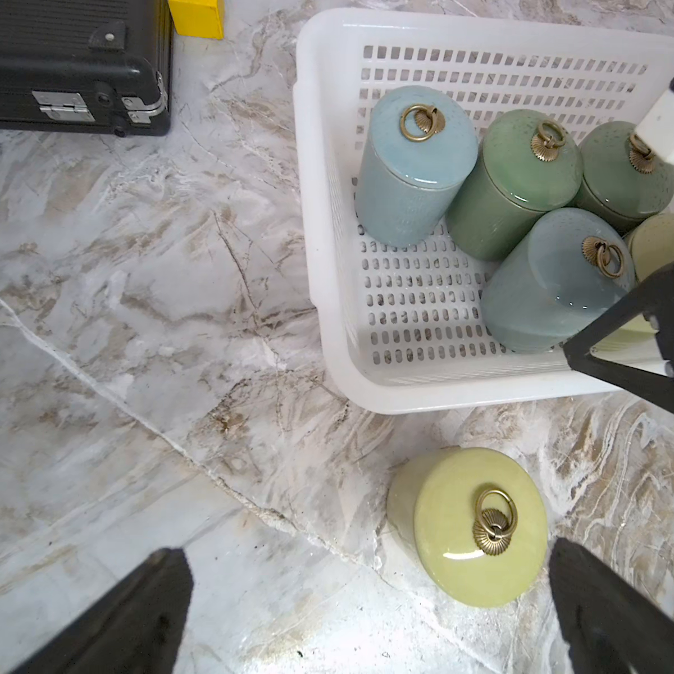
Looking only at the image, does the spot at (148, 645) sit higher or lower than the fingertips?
The spot at (148, 645) is lower in the image.
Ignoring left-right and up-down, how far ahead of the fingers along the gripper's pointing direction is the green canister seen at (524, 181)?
Depth-wise, along the approach, the green canister seen at (524, 181) lies in front of the fingers by 22.4 cm.
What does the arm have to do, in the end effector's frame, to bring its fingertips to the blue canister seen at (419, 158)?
Measured from the fingertips in the end effector's frame, the blue canister seen at (419, 158) lies 3.2 cm right, 8.1 cm up and 21.3 cm forward.
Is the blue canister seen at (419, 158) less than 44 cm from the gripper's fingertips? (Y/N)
Y.
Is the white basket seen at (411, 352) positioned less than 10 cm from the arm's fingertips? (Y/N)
N.
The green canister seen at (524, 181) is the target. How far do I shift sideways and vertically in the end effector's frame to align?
In the end effector's frame, pointing the fingers straight at the green canister seen at (524, 181) calls for a shift of 10.8 cm right and 6.7 cm up.
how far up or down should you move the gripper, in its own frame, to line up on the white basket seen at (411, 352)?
The gripper's vertical error to the white basket seen at (411, 352), expressed in its own frame, is 5.7 cm down.
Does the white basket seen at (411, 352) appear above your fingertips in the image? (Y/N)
Y.
